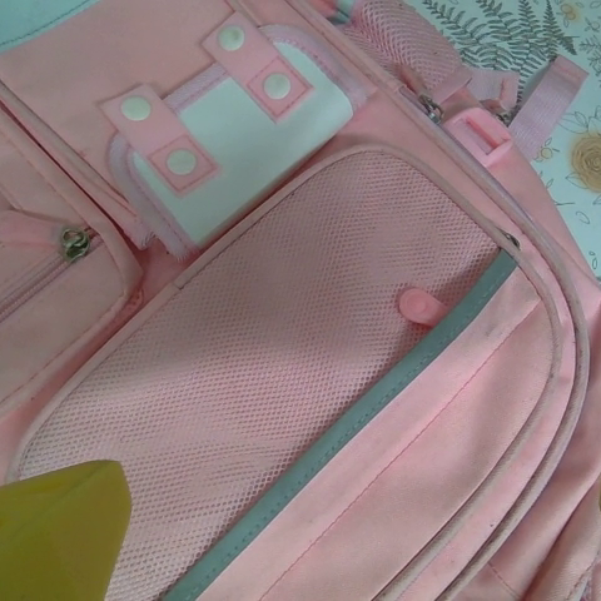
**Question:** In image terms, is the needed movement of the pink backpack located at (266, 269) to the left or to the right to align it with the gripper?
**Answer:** right

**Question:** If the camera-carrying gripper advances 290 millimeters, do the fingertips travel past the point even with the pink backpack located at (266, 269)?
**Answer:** yes

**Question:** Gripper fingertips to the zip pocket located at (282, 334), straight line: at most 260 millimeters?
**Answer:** yes

